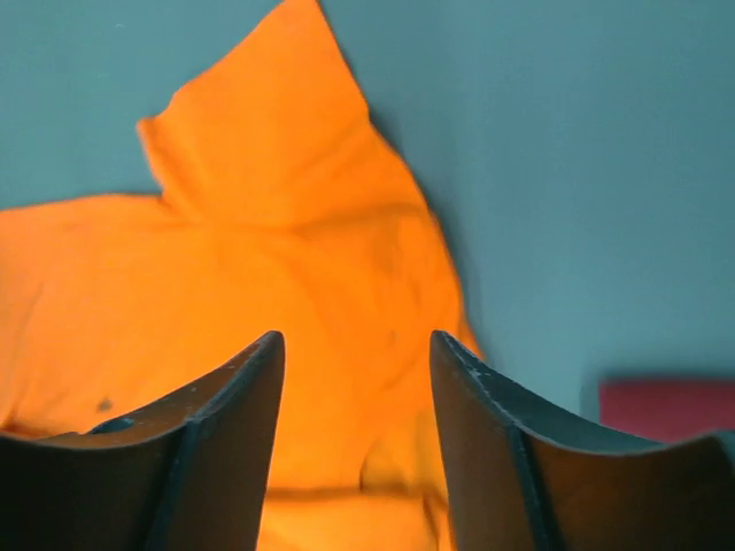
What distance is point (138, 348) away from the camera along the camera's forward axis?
14.78 inches

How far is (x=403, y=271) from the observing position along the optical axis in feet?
0.96

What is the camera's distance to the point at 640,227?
252 mm

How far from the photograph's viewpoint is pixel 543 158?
0.26 meters

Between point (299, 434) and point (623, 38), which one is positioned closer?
point (623, 38)

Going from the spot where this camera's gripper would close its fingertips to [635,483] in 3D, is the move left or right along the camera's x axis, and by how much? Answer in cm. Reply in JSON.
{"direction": "right", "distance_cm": 3.0}

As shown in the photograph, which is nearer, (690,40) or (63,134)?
(690,40)

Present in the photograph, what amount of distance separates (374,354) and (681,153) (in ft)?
0.71

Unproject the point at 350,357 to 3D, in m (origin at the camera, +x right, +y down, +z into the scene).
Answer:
(-0.012, 0.055, 0.315)

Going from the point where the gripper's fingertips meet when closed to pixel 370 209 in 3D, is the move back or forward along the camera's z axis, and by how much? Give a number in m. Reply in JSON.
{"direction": "forward", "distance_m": 0.145}

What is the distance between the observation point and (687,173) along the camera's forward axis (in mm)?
241

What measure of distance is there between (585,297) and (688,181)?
0.08m

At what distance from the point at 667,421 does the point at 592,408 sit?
4.0 centimetres

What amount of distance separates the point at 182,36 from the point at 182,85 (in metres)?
0.03

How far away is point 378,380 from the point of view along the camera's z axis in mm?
313

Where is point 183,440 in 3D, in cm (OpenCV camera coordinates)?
(-2.8, 2.4, 6.8)

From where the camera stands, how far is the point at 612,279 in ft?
0.86

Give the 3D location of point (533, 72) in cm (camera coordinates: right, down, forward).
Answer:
(9.5, -11.8, 25.5)

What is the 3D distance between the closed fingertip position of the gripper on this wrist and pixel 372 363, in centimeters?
16.7

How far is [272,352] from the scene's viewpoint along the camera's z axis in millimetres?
126

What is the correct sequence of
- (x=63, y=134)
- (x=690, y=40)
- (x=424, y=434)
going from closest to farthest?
1. (x=690, y=40)
2. (x=424, y=434)
3. (x=63, y=134)

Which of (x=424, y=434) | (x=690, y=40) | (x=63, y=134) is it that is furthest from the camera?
(x=63, y=134)

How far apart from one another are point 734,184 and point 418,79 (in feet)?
0.60

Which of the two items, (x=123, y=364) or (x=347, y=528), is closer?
(x=347, y=528)

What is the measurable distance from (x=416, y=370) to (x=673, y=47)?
9.21 inches

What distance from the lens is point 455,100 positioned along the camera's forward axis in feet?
0.88

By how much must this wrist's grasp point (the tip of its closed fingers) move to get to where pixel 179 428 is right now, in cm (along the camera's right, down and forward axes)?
(-2.7, 0.4, -7.6)
